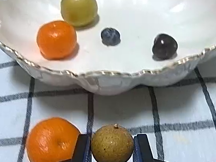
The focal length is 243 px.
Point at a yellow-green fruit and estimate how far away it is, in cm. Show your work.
Location: (78, 8)
Endpoints: (61, 15), (96, 2)
Apparent size = sqrt((96 - 61)^2 + (15 - 2)^2) = 37 px
Actual size: about 4.6 cm
Distance = focal length * actual size / apparent size = 243 * 4.6 / 37 = 30.2 cm
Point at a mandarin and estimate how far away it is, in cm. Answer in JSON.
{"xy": [51, 144], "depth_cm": 17.0}
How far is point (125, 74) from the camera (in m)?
0.171
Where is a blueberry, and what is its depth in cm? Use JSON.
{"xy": [110, 36], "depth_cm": 27.1}
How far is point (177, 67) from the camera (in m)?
0.176
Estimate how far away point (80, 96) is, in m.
0.241
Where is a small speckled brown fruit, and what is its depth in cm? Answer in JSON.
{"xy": [112, 146], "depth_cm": 10.8}
